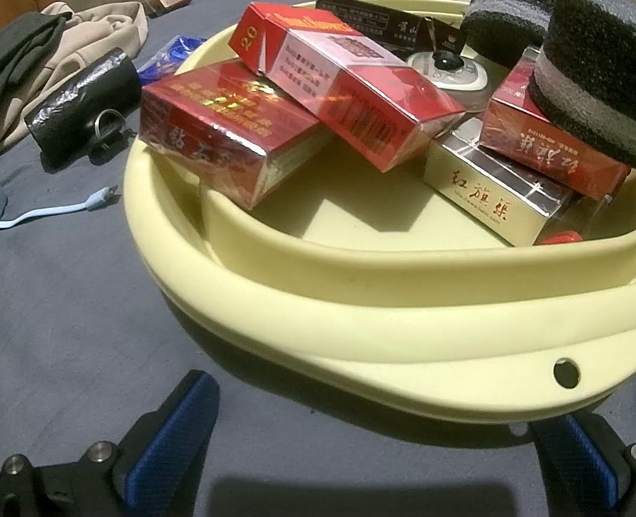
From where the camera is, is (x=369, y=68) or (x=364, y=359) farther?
(x=369, y=68)

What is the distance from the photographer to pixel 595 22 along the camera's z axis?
6.8 cm

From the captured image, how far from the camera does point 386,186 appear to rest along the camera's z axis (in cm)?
15.6

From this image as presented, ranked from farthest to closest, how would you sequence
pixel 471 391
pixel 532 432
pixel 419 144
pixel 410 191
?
pixel 410 191, pixel 419 144, pixel 532 432, pixel 471 391

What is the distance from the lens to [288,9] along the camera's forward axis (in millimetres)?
128

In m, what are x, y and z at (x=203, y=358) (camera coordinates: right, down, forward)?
(-0.041, 0.034, 0.123)

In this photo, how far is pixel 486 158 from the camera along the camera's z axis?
130 millimetres

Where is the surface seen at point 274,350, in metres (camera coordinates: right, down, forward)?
(-0.010, 0.019, 0.077)

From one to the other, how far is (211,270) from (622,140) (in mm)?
129

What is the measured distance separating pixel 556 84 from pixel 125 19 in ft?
1.29

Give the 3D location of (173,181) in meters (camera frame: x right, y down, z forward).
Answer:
(-0.053, -0.028, 0.126)

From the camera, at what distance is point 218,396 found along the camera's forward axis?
11.2 cm

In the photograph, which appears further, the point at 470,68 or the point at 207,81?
the point at 470,68

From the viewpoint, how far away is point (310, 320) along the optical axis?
0.07 metres

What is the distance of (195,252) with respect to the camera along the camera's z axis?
89 millimetres

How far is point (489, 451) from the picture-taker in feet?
0.31

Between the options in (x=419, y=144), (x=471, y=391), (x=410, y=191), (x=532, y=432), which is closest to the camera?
(x=471, y=391)

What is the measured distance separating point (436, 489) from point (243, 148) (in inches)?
4.53

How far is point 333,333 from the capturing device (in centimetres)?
7.3

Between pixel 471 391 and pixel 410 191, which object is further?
pixel 410 191

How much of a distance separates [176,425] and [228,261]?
0.177 ft

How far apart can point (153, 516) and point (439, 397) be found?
0.238 feet

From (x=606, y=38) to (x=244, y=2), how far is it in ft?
1.42
